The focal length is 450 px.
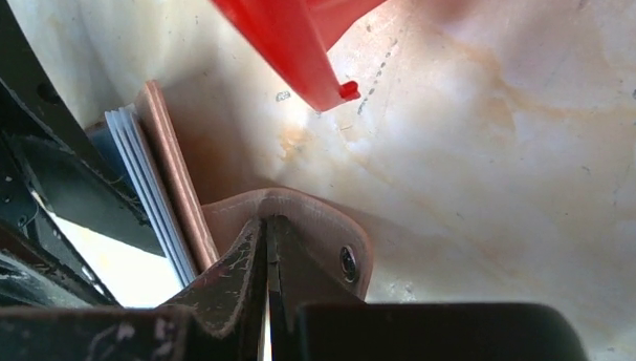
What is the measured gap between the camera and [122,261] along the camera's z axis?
267 mm

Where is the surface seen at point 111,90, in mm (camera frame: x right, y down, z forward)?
(-93, -40, 195)

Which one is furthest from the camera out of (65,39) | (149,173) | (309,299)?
(65,39)

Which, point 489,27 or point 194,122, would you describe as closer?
point 489,27

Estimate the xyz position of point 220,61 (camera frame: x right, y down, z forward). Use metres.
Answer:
(-0.031, -0.038, 0.141)

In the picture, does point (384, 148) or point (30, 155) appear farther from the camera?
point (30, 155)

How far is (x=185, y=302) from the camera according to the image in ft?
0.257

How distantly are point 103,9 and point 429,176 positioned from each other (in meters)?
0.146

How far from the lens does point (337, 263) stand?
13.9cm

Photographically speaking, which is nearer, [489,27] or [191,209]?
[489,27]

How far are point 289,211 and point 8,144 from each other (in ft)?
0.422

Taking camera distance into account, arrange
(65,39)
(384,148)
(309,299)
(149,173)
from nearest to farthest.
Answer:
(309,299)
(384,148)
(149,173)
(65,39)

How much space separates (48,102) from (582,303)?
0.600 ft

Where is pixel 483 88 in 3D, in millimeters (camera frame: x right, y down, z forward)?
(33, -19, 94)

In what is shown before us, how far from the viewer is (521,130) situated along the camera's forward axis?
9.2 cm

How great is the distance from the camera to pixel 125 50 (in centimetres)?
17.5

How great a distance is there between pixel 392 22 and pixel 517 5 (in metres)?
0.026

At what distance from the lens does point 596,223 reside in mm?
91

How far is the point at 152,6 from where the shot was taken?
152 millimetres

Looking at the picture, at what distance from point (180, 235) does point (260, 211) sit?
0.033 metres

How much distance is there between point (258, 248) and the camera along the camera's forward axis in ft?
0.368

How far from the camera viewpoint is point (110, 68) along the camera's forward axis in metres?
0.187

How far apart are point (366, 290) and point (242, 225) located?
1.93 inches
